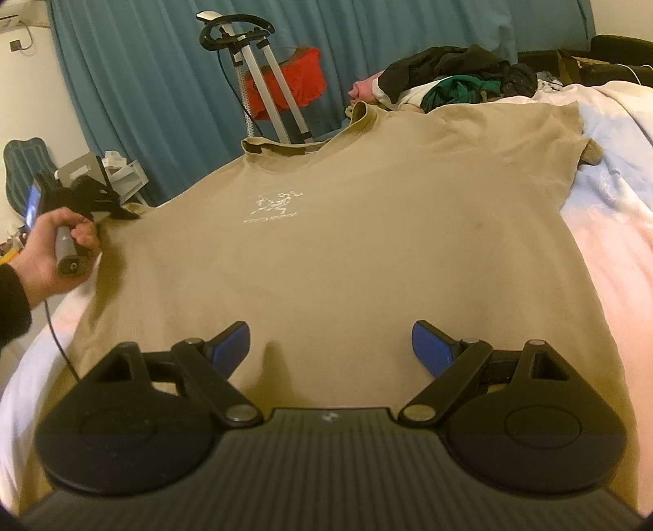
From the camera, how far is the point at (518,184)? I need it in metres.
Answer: Estimated at 0.205 m.
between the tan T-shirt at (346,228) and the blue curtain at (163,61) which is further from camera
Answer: That would be the blue curtain.
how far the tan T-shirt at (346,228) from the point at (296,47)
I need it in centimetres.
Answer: Best guess: 130.4 cm.
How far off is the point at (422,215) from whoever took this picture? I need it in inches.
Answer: 8.6 in or so.
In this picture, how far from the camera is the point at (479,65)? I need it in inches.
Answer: I'd estimate 31.0 in.
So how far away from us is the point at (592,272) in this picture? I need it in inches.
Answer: Looks like 5.3 in.
